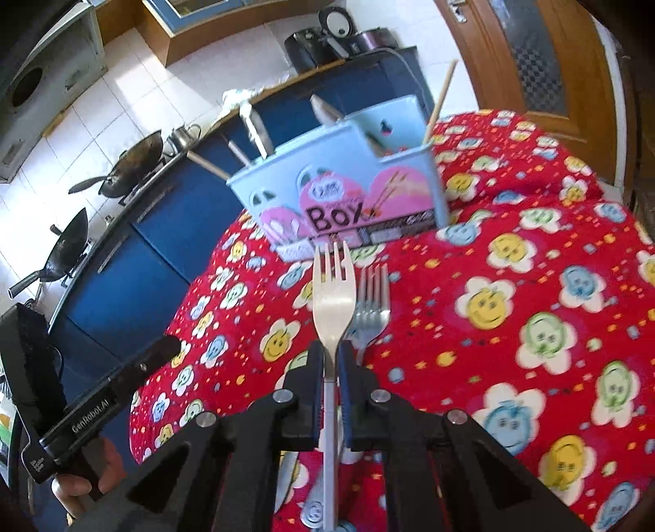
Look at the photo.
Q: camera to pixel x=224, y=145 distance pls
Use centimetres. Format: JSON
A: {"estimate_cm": 63.4}
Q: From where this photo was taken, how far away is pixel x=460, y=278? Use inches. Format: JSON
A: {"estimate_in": 6.1}
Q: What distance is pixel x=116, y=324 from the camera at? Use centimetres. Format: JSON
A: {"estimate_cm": 57.7}
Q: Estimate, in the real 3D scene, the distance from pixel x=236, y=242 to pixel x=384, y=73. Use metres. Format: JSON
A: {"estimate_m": 1.145}
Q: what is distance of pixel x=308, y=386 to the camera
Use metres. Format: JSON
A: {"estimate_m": 0.086}
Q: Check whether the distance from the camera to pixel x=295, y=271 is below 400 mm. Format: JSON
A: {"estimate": true}
